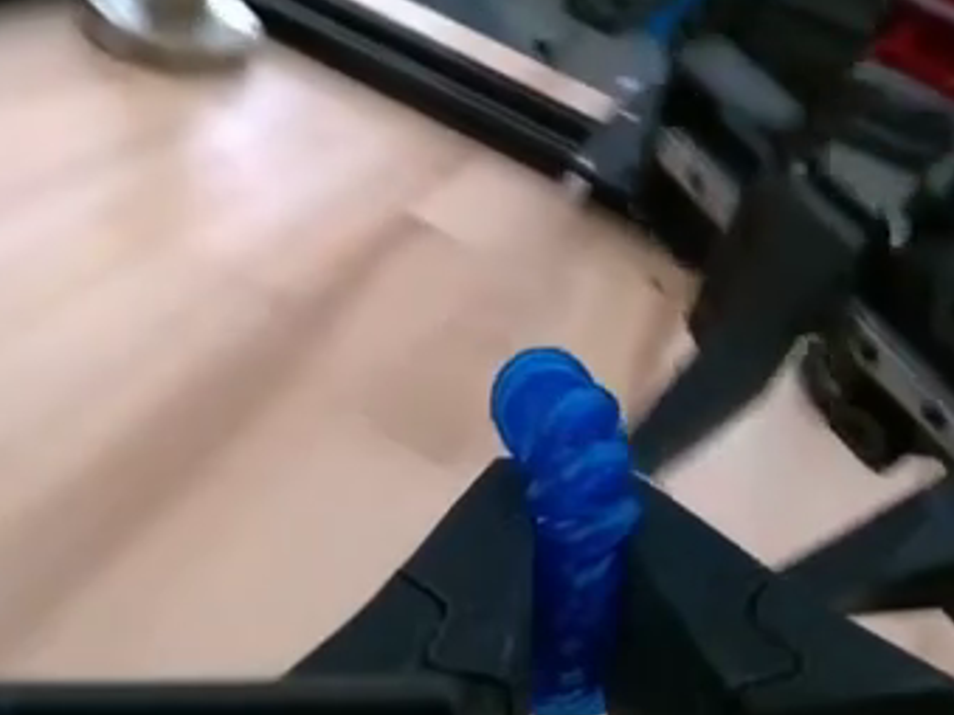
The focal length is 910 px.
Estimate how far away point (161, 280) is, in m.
0.361
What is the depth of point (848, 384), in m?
0.221
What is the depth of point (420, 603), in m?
0.070
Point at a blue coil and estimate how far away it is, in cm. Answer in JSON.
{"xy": [561, 423], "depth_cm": 9.6}
